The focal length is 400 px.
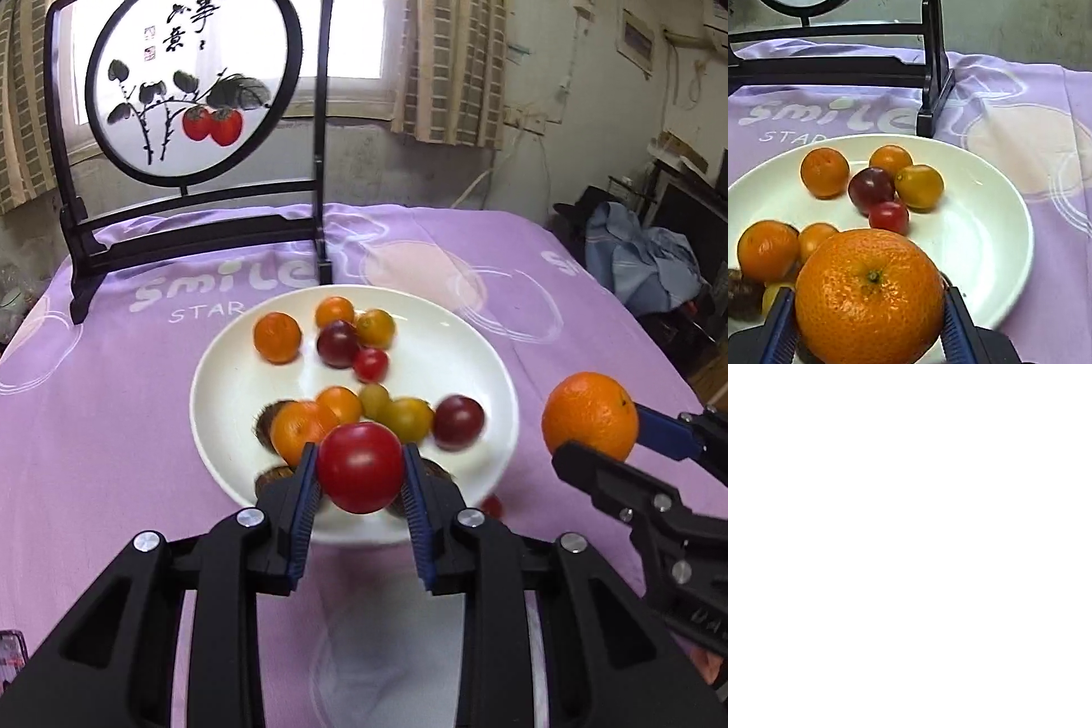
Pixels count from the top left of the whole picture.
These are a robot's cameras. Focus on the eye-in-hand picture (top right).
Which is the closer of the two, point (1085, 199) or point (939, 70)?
point (1085, 199)

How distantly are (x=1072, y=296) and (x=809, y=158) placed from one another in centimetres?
24.6

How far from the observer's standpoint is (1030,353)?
0.759ft

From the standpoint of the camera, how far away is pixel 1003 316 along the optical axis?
21.6cm

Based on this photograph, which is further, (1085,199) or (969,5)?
(969,5)

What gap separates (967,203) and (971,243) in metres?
0.043

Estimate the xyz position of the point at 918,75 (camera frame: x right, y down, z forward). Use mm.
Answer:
(12, -132, 487)

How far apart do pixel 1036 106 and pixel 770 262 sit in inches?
14.01

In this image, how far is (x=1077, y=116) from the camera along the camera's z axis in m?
0.435

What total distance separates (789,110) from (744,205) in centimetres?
21.1

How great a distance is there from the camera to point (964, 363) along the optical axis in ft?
0.284

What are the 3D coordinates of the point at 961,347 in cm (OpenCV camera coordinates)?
(1.3, 4.0, 9.1)

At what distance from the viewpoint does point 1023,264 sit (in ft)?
0.819

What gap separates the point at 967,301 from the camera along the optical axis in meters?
0.258

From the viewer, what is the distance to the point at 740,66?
552 millimetres

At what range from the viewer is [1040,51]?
3.351ft

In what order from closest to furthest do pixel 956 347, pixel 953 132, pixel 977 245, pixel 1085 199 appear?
pixel 956 347, pixel 977 245, pixel 1085 199, pixel 953 132
